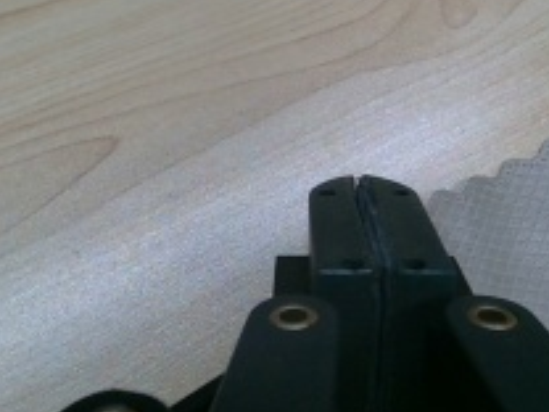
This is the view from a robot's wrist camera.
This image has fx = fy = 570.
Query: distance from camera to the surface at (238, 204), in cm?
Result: 14.1cm
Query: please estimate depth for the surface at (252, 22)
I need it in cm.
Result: 16.2cm
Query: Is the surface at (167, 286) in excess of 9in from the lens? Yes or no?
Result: no
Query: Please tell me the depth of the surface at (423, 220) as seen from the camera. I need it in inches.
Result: 3.6in
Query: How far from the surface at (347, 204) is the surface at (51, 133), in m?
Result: 0.084m
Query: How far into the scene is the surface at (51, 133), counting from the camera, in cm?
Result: 14.6cm
